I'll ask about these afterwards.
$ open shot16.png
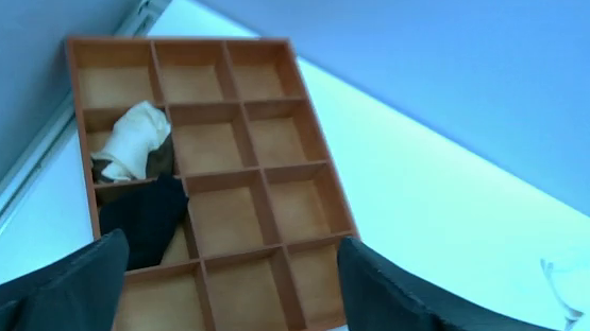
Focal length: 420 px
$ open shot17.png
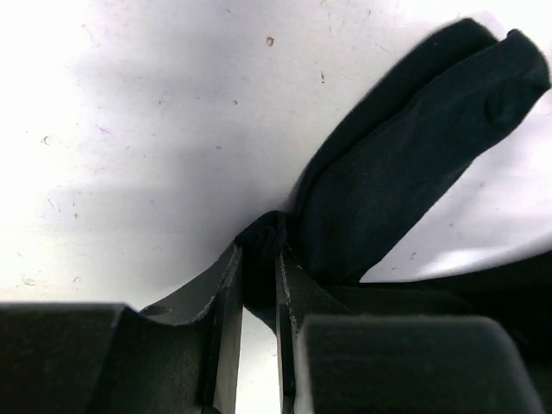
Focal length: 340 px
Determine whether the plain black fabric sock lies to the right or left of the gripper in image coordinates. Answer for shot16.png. left
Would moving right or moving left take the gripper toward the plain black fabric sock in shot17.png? right
